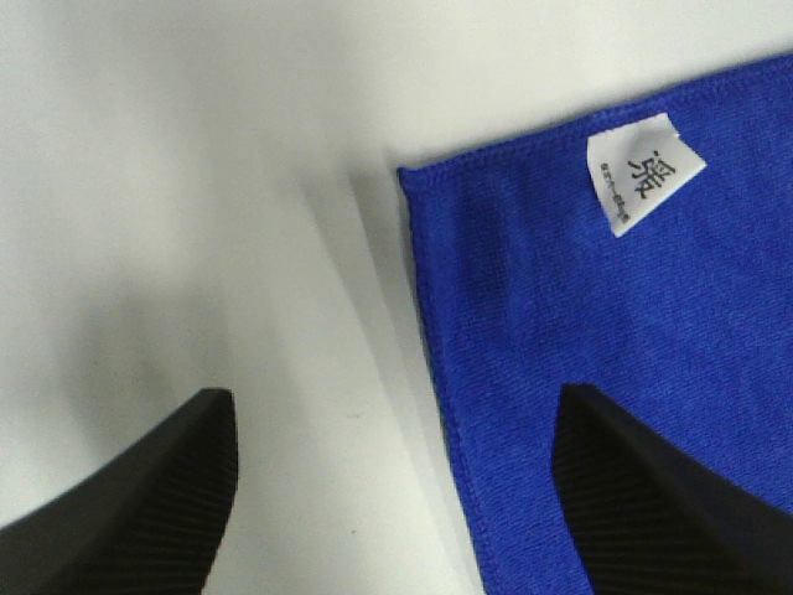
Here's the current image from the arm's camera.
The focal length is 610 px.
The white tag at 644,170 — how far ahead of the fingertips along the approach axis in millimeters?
55
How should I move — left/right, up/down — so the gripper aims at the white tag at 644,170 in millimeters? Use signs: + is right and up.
[+66, +40]
